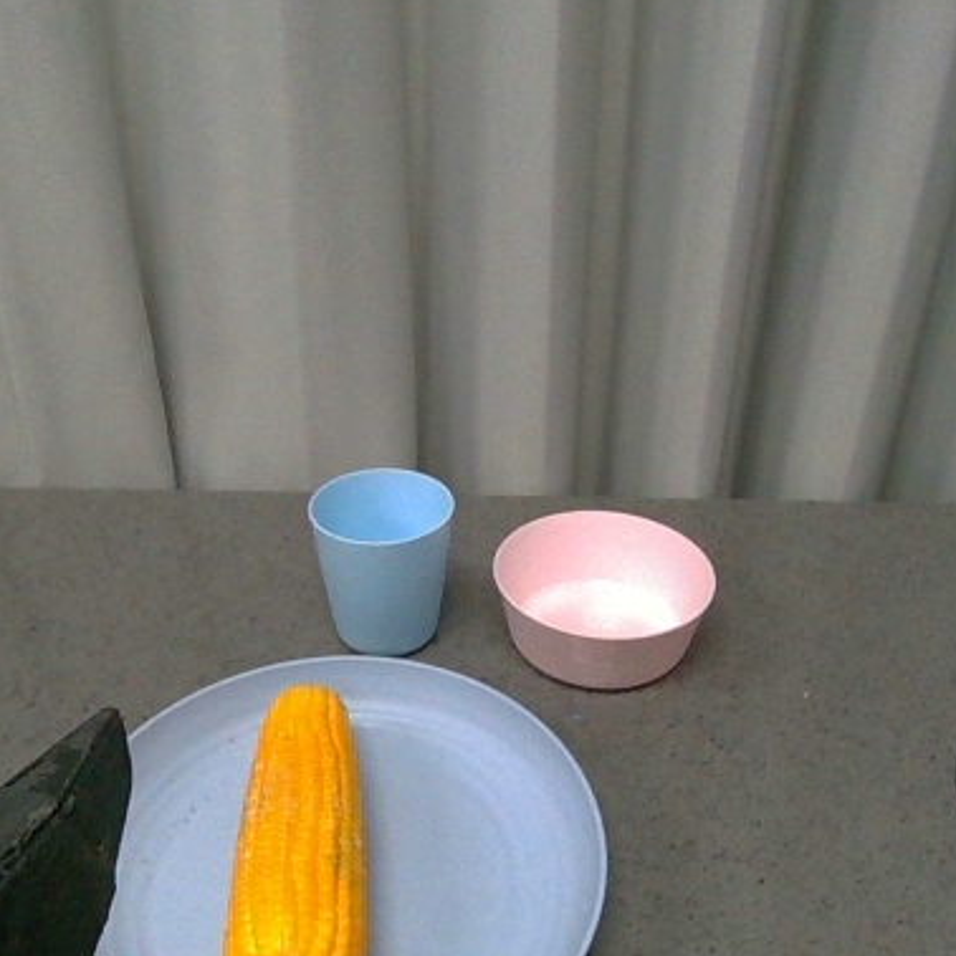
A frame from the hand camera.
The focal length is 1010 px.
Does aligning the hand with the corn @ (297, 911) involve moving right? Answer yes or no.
No

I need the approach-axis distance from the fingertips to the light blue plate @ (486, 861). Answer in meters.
The light blue plate @ (486, 861) is 0.219 m ahead.

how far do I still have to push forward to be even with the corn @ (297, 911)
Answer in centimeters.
I'd say 16.0 cm.

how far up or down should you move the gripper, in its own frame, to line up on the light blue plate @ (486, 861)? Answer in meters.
The up/down move of the end effector in its own frame that lines it up with the light blue plate @ (486, 861) is 0.274 m down.

